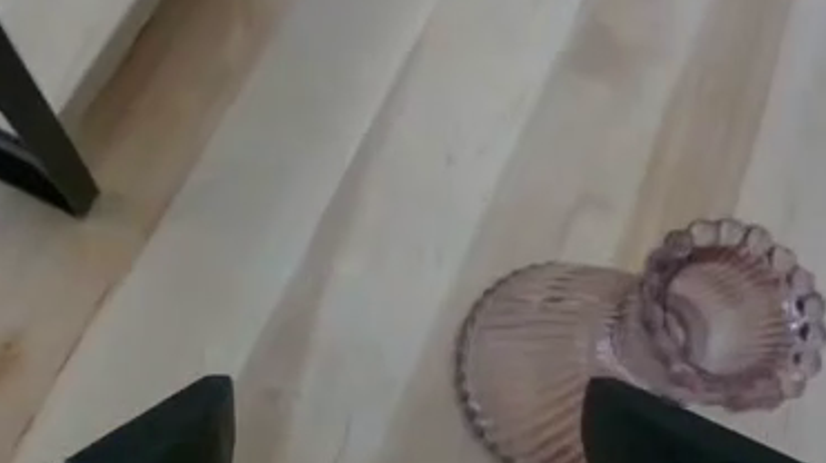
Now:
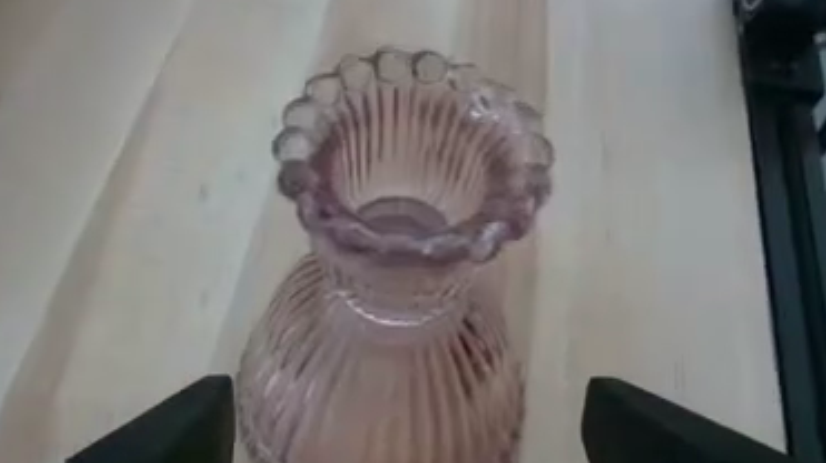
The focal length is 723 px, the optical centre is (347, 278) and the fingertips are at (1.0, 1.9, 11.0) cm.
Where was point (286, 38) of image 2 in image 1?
[541, 17]
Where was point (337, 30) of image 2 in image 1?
[588, 19]
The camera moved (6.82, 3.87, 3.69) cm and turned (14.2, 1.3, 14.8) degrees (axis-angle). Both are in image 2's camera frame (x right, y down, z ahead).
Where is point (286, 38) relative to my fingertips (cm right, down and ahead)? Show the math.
Same point in image 1: (541, 17)
Lens distortion: small
Corrected for the turn = (541, 17) rotated by (-14.2, -1.3, -14.8) degrees = (466, 170)
Shift in x = 466 − 286 = 180 px
Pixels from centre = 466 − 347 = 119 px
Depth = (focal length × move right − pixels from centre × move ahead) ÷ shift = (723 × 6.82 − 119 × 3.69) ÷ 180 = (4930.86 − 439.11) ÷ 180 = 4491.75 ÷ 180 = 25.0 cm
Right of the camera = (x − centre x) × depth ÷ focal length = (286 − 347) × 25.0 ÷ 723 = -2.1 cm
Down from the camera = (y − centre y) × depth ÷ focal length = (38 − 278) × 25.0 ÷ 723 = -8.3 cm
From the fingertips = (right, down, depth) − fingertips = (-2.1, -8.3, 25.0) − (1.0, 1.9, 11.0) = (-3.1, -10.2, 14.0) cm
Between the fingers? no
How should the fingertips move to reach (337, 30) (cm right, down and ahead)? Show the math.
Same point in image 1: (588, 19)
Lens distortion: small
Corrected for the turn = (588, 19) rotated by (-14.2, -1.3, -14.8) degrees = (509, 161)
Shift in x = 509 − 337 = 172 px
Pixels from centre = 509 − 347 = 162 px
Depth = (focal length × move right − pixels from centre × move ahead) ÷ shift = (723 × 6.82 − 162 × 3.69) ÷ 172 = (4930.86 − 597.78) ÷ 172 = 4333.08 ÷ 172 = 25.2 cm
Right of the camera = (x − centre x) × depth ÷ focal length = (337 − 347) × 25.2 ÷ 723 = -0.3 cm
Down from the camera = (y − centre y) × depth ÷ focal length = (30 − 278) × 25.2 ÷ 723 = -8.6 cm
From the fingertips = (right, down, depth) − fingertips = (-0.3, -8.6, 25.2) − (1.0, 1.9, 11.0) = (-1.3, -10.5, 14.2) cm
Between the fingers? no
